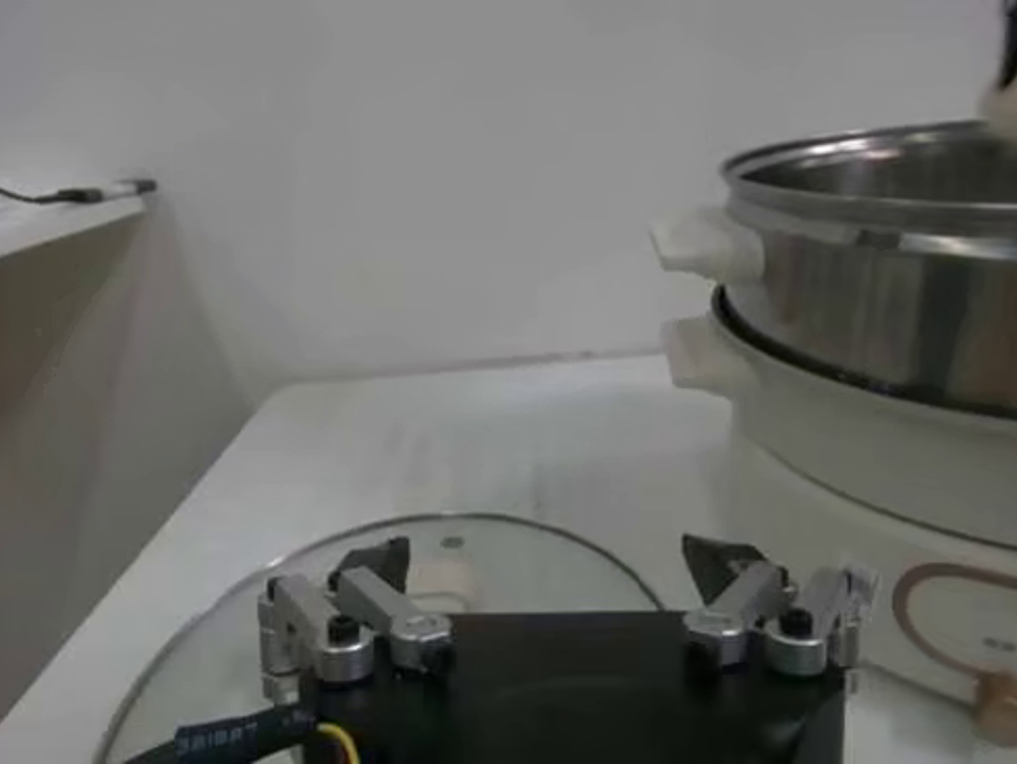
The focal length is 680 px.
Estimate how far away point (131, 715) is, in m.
0.341
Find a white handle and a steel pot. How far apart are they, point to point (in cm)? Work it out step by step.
White handle: pixel (710, 248), depth ≈ 30.8 cm
Steel pot: pixel (937, 260), depth ≈ 23.0 cm
Difference in the image plane ≈ 5.8 cm
Depth difference = 30.8 - 23.0 = 7.8 cm
Total distance = √(difference in the image plane² + depth difference²) = √(5.8² + 7.8²) = 9.7 cm
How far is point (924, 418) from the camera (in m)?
0.253
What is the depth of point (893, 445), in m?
0.268
